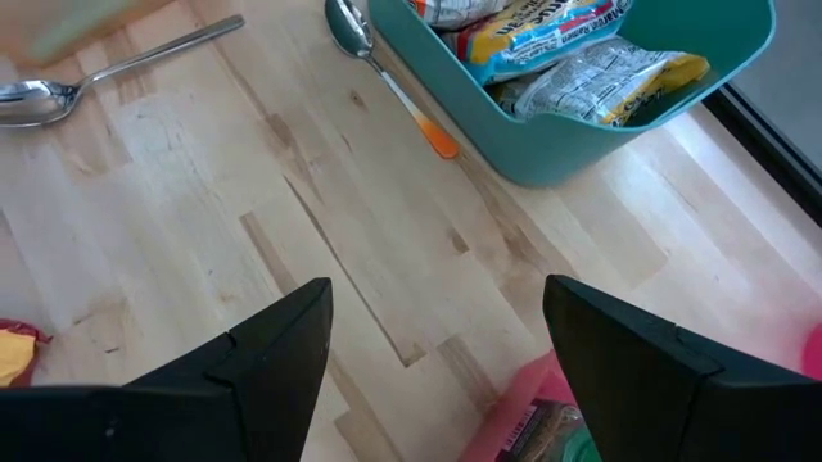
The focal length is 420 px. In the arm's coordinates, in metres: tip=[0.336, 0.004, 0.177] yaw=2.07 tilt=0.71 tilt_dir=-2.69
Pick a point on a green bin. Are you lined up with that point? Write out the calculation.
Green bin: at (537, 149)
Going straight down, the gripper lands at: (412, 349)
Offset right in the picture ≈ 0.077 m
Offset up in the picture ≈ 0.120 m
Picture right, in the arm's axes = (cos(yaw), sin(yaw)) = (cos(2.07), sin(2.07)) = (-0.479, 0.878)
Picture up, in the arm's axes = (-sin(yaw), cos(yaw)) = (-0.878, -0.479)
Move = offset right × picture right + offset up × picture up = 0.077 × (-0.479, 0.878) + 0.120 × (-0.878, -0.479) = (-0.142, 0.010) m
New position = tip + move = (0.336, 0.004) + (-0.142, 0.010) = (0.194, 0.014) m
Length of the move = √((-0.142)² + 0.010²) = 0.142 m
Lined up (within 0.02 m)? 0.142 ≥ 0.02, so no
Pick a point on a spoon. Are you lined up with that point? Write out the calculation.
Spoon: at (39, 102)
Going straight down, the gripper lands at: (412, 349)
Offset right in the picture ≈ -0.276 m
Offset up in the picture ≈ 0.169 m
Picture right, in the arm's axes = (cos(yaw), sin(yaw)) = (cos(2.07), sin(2.07)) = (-0.479, 0.878)
Picture up, in the arm's axes = (-sin(yaw), cos(yaw)) = (-0.878, -0.479)
Move = offset right × picture right + offset up × picture up = -0.276 × (-0.479, 0.878) + 0.169 × (-0.878, -0.479) = (-0.016, -0.323) m
New position = tip + move = (0.336, 0.004) + (-0.016, -0.323) = (0.320, -0.319) m
Length of the move = √((-0.016)² + (-0.323)²) = 0.323 m
Lined up (within 0.02 m)? 0.323 ≥ 0.02, so no
